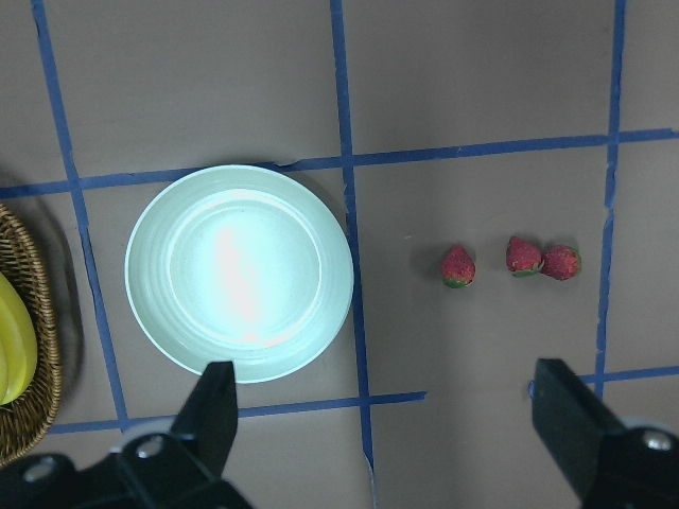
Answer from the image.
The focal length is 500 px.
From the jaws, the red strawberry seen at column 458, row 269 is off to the right as seen in the photo.
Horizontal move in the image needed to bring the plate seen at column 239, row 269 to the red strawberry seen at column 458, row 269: right.
